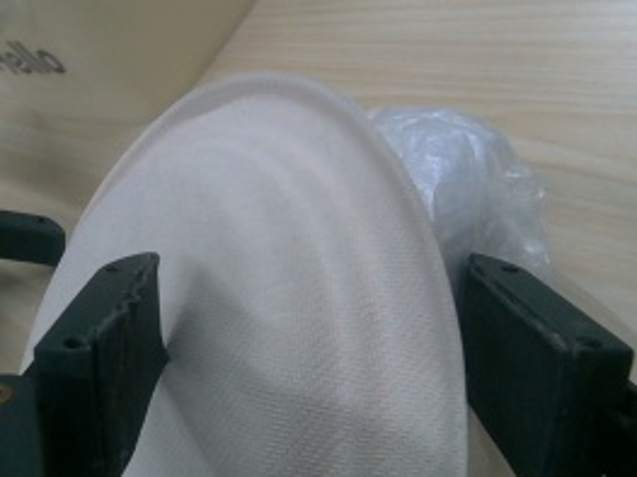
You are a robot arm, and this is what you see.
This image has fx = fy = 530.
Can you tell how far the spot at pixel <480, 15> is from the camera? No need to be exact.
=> Somewhere near 23 centimeters.
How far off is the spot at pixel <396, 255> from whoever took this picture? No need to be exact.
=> 8 centimeters or so.
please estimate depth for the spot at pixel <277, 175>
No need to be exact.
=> I'd estimate 10 centimeters.
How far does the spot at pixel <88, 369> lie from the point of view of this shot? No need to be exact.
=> About 6 centimeters.
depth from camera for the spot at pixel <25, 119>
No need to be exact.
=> Looks like 32 centimeters.
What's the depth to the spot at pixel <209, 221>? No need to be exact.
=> Roughly 11 centimeters from the viewpoint.
